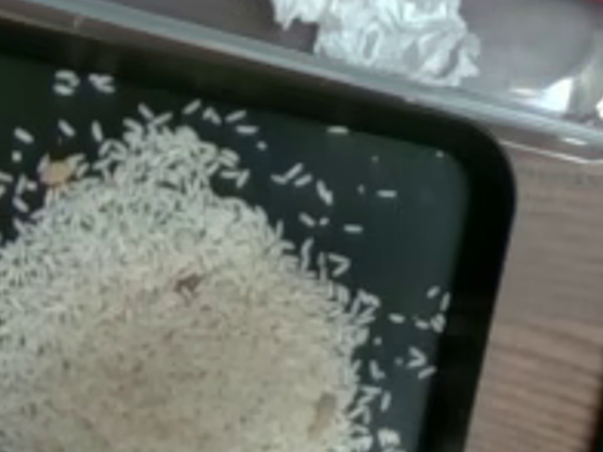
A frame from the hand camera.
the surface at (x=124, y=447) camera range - 0.368 m
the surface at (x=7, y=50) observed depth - 0.360 m
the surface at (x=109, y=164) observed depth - 0.362 m
